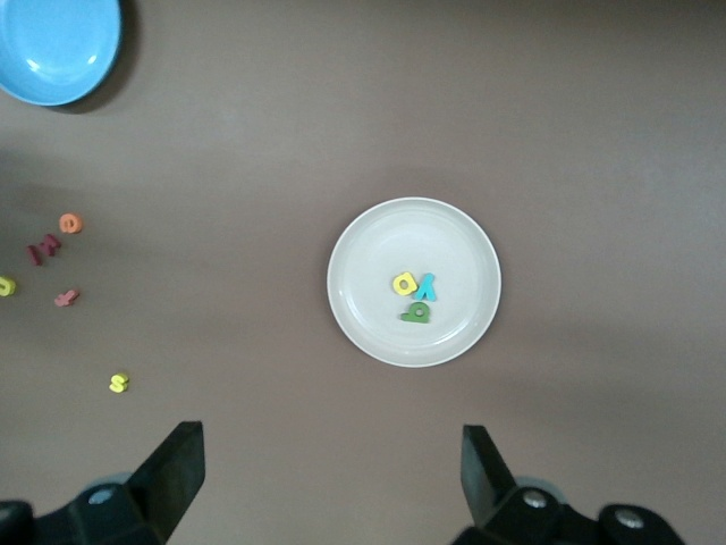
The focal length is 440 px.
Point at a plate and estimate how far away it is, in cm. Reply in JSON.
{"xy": [416, 235], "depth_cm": 51.2}
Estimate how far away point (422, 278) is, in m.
0.520
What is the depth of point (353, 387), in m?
0.558
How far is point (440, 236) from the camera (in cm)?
50.8
